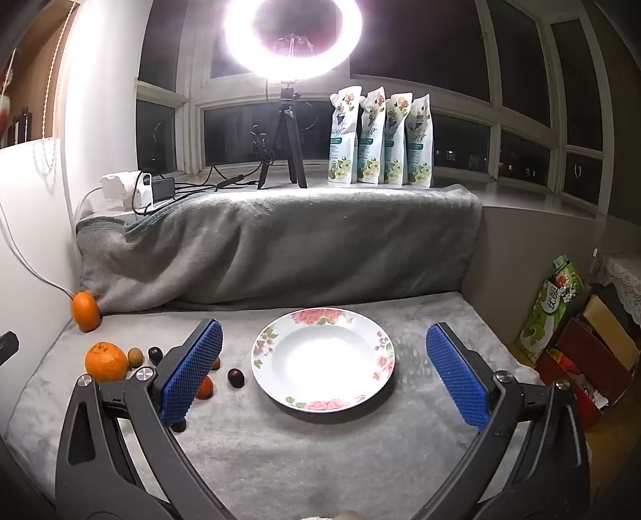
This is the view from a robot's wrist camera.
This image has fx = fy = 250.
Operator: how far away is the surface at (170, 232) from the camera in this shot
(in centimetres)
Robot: Looks like 35.5 cm.
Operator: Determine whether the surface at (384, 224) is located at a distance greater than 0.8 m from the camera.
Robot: no
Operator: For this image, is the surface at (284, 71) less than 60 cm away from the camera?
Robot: yes
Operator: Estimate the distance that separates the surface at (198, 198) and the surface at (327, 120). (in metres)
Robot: Somewhere around 0.868 m.
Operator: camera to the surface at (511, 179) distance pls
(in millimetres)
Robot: Roughly 1136 mm from the viewpoint.
